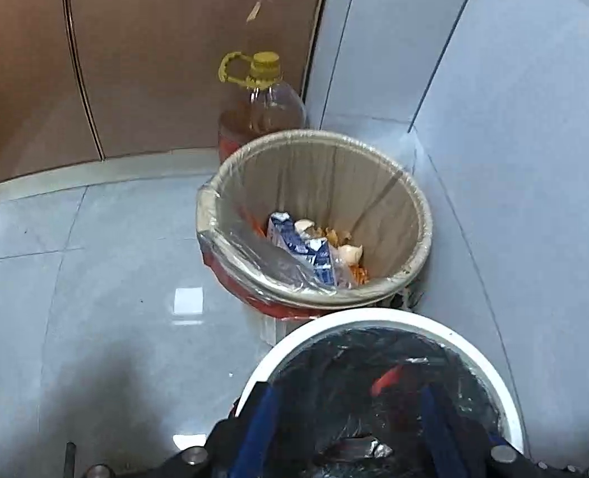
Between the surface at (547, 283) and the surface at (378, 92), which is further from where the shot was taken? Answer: the surface at (378, 92)
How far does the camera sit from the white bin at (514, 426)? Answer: around 22.5 centimetres
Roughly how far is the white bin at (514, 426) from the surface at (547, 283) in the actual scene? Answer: around 13.4 centimetres
